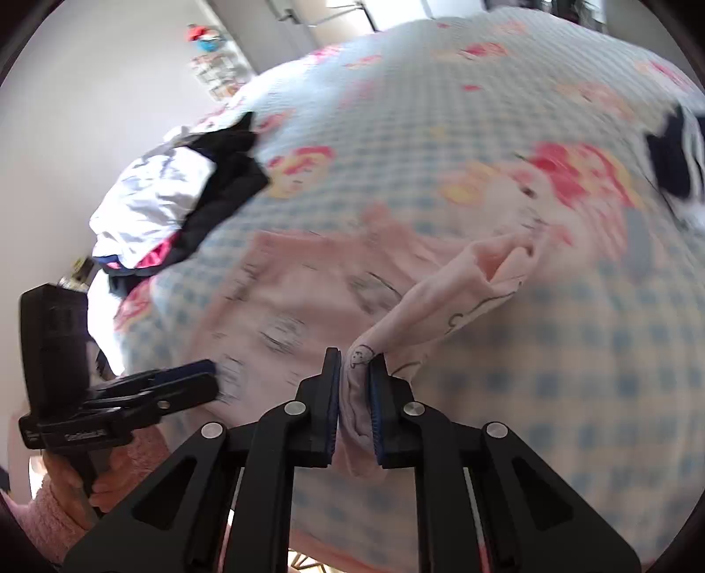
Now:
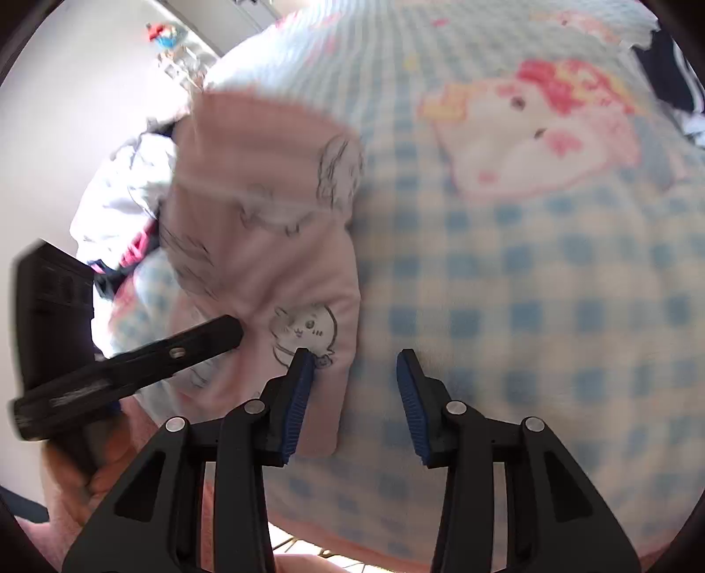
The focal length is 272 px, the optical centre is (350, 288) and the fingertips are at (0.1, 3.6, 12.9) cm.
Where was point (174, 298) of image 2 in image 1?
[197, 316]
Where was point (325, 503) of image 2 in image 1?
[318, 512]
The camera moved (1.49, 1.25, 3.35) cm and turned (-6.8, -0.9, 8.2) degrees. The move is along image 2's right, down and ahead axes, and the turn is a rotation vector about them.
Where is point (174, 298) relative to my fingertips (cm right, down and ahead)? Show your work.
In image 1: (197, 316)
Lens distortion: too large to triangulate
Estimated depth ≈ 21.5 cm
Right of the camera ≈ -16.4 cm
Down from the camera ≈ 1.0 cm
From the fingertips = (right, down, depth) − fingertips = (-16.4, 1.0, 21.5) − (0.1, 3.6, 12.9) = (-16.5, -2.6, 8.6) cm
If I closed now, would that point be between the fingertips? no
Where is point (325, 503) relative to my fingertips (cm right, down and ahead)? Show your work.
In image 1: (318, 512)
Lens distortion: too large to triangulate
Estimated depth ≈ 11.6 cm
Right of the camera ≈ -1.4 cm
Down from the camera ≈ 12.0 cm
From the fingertips = (right, down, depth) − fingertips = (-1.4, 12.0, 11.6) − (0.1, 3.6, 12.9) = (-1.5, 8.4, -1.3) cm
If I closed now, would that point be between the fingertips? no
